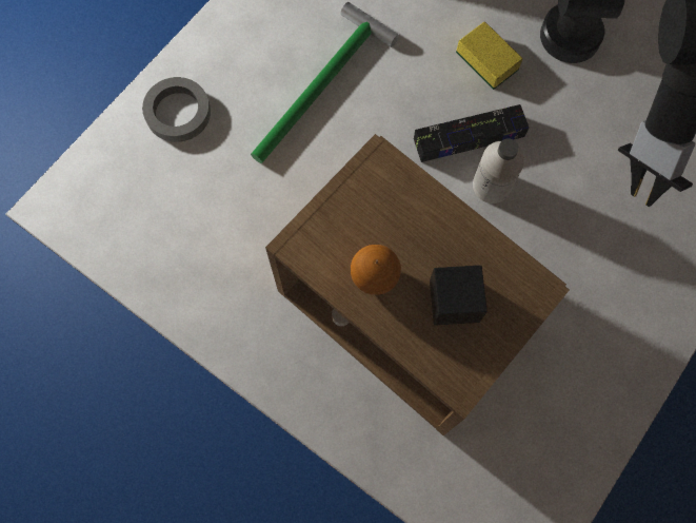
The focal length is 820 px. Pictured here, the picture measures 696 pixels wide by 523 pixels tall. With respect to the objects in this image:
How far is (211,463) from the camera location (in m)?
1.863

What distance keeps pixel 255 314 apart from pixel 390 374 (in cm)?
23.4

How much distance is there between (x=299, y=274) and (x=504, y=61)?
585mm

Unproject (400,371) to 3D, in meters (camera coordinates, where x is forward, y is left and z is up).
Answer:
(1.268, -0.081, -0.170)

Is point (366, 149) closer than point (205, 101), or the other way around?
point (366, 149)

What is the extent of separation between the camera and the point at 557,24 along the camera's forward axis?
4.680 ft

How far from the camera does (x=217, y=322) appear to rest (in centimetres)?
130.5

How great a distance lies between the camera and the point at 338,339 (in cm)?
128.2

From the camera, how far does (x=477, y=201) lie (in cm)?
136.8

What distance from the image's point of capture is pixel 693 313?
4.308 feet

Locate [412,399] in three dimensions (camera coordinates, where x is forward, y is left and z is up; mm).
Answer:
(1255, -98, -210)

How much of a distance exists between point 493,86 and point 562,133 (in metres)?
0.145

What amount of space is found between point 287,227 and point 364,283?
14.5 centimetres

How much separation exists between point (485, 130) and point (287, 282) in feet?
1.387

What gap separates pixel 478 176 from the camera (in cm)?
132.1

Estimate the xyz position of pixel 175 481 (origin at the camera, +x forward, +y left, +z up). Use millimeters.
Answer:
(1852, 384, -489)

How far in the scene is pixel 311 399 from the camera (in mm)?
1270

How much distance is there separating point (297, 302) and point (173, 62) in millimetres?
492

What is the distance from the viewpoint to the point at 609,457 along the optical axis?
124.6cm
